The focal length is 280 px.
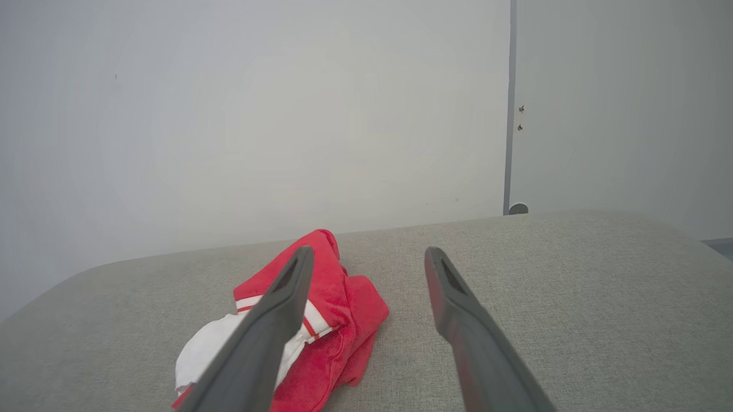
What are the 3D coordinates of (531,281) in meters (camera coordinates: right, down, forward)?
(0.173, 0.080, 0.294)

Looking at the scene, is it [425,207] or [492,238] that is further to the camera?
[425,207]

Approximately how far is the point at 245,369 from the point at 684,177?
0.90 metres

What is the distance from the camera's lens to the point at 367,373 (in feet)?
0.76

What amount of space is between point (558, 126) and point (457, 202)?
9.99 inches

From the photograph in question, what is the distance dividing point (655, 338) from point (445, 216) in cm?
43.6

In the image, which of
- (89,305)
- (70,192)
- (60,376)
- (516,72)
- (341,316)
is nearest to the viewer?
(341,316)

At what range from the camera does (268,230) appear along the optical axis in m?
0.70

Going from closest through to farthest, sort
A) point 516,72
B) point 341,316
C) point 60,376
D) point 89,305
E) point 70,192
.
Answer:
1. point 341,316
2. point 60,376
3. point 89,305
4. point 516,72
5. point 70,192

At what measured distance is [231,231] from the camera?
0.71 meters

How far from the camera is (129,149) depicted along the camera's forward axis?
0.64 m

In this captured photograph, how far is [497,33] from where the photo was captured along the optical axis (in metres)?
0.49

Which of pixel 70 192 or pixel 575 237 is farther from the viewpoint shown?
pixel 70 192

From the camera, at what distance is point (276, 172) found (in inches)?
25.00

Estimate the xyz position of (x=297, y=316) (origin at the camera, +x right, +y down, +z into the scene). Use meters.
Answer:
(-0.021, 0.034, 0.087)

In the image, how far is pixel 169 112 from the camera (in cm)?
59.8

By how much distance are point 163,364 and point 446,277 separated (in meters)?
0.33

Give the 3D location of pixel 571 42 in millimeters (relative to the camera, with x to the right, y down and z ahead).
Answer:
(381, -301, 510)

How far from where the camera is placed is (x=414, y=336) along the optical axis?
255 millimetres

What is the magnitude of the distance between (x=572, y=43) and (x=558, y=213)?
0.34 m

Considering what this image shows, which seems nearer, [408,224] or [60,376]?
[60,376]

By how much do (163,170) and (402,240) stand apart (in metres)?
0.59

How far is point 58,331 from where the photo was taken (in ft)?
1.21
